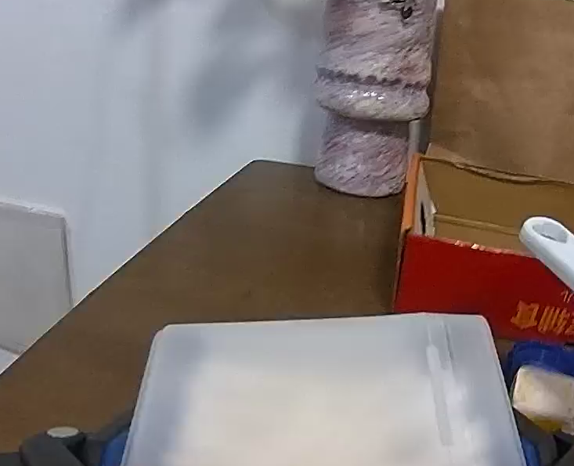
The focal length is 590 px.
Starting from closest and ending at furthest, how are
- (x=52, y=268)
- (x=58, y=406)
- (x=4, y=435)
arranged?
(x=4, y=435) → (x=58, y=406) → (x=52, y=268)

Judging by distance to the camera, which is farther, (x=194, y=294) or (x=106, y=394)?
(x=194, y=294)

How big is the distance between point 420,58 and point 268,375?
1.834 feet

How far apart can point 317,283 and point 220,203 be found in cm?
18.8

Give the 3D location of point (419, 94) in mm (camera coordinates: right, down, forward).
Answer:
(147, -156, 631)

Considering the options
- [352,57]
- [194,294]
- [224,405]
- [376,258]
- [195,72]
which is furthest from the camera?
[195,72]

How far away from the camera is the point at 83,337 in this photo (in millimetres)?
377

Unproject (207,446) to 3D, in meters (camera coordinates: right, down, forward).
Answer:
(-0.016, 0.041, 0.106)

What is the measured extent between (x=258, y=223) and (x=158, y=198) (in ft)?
1.19

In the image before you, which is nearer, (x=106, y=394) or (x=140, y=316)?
(x=106, y=394)

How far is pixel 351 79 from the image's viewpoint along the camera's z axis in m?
0.61

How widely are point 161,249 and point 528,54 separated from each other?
45.5 cm

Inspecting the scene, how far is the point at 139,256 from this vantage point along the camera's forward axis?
1.622ft

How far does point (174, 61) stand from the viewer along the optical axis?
0.81m

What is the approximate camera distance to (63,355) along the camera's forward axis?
358mm

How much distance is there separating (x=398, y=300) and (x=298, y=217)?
8.22 inches

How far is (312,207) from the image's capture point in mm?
630

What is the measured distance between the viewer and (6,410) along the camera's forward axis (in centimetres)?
30.2

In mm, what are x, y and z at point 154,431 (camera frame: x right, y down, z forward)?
(-27, 39, 110)

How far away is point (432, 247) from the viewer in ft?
1.28

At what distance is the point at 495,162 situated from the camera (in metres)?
0.65

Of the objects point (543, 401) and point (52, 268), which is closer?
point (543, 401)

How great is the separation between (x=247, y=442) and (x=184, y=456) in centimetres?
1.2
